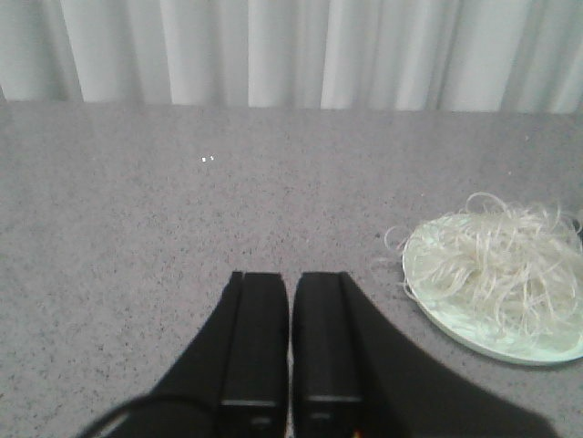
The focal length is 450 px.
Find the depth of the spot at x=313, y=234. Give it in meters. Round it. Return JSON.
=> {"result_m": 0.50}
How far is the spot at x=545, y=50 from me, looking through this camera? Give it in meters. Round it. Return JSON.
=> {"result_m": 0.74}
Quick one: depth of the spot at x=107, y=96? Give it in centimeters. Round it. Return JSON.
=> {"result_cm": 78}
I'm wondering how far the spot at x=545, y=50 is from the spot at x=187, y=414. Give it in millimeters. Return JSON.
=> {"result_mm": 841}
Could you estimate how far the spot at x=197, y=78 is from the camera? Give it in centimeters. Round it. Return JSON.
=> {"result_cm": 76}
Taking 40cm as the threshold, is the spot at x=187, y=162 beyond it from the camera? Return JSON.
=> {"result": true}
